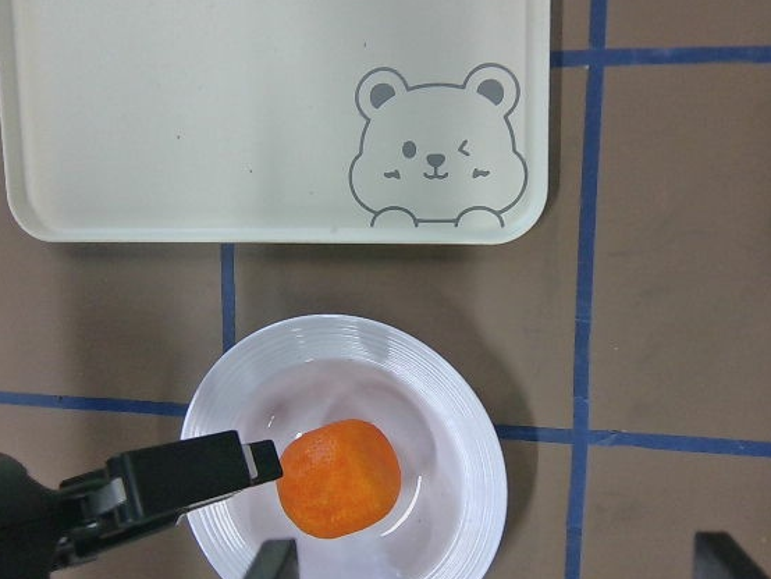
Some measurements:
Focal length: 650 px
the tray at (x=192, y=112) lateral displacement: Left 18.2 cm.
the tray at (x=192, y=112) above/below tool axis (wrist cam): Up 16.4 cm.
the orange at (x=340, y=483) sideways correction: Left 7.4 cm.
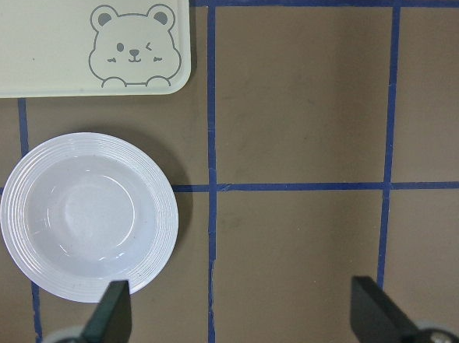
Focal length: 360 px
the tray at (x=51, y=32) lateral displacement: Left 21.2 cm.
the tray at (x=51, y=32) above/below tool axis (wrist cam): Up 17.9 cm.
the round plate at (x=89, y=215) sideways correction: Left 17.6 cm.
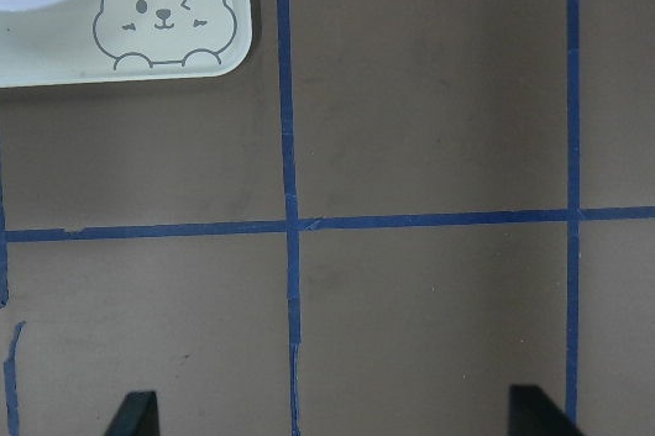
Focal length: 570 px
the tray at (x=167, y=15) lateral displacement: Left 10.9 cm.
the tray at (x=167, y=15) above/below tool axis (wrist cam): Up 16.7 cm.
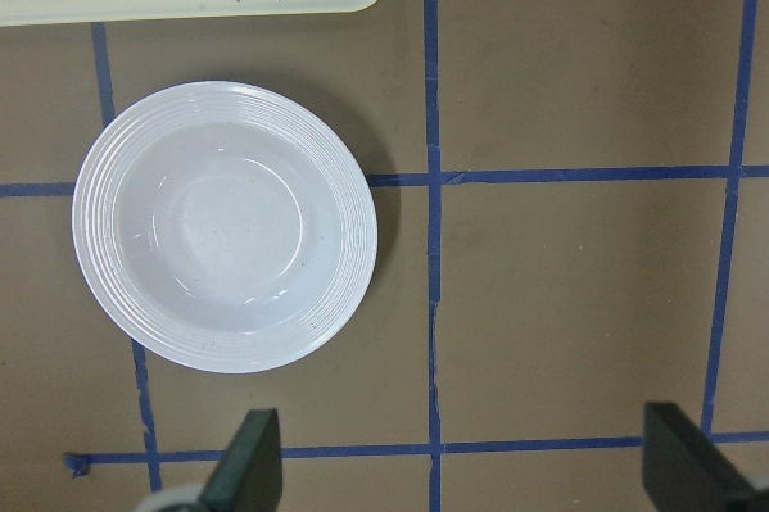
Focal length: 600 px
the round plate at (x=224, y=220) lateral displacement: Left 16.0 cm.
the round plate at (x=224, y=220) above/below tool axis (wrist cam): Up 1.1 cm.
